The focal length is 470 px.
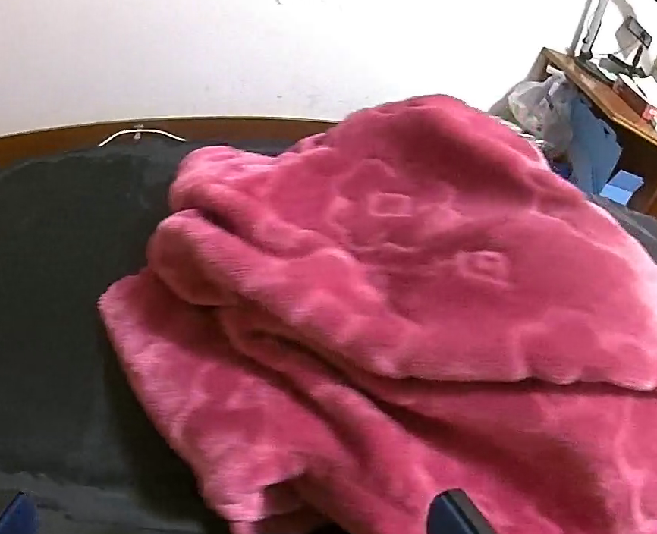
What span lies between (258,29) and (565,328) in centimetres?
145.5

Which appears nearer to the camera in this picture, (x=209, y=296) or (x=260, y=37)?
(x=209, y=296)

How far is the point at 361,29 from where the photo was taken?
1.438 m

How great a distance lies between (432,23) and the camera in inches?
56.99

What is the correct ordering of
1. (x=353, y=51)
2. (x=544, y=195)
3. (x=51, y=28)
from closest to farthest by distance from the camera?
(x=544, y=195)
(x=51, y=28)
(x=353, y=51)

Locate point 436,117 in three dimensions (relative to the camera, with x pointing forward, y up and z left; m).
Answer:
(0.289, 0.097, -0.072)

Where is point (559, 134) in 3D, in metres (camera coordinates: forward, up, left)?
(1.486, 0.497, -0.835)

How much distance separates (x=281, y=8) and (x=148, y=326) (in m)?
1.364

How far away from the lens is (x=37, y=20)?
1.107 m

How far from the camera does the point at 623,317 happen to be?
18.2 centimetres

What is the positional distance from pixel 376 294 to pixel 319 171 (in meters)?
0.125

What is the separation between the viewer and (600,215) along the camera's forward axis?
8.52 inches

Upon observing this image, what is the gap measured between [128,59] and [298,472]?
1.501 meters

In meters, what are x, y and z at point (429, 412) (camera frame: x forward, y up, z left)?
(0.200, -0.063, -0.047)

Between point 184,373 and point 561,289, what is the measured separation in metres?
0.199

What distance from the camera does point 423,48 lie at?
1519 mm

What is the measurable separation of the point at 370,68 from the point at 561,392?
1.573 meters

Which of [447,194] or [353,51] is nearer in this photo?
[447,194]

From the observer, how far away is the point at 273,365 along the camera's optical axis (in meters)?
0.231

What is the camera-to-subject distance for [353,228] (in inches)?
11.06

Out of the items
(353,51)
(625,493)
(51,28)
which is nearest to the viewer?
(625,493)

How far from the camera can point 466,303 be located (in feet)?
0.685
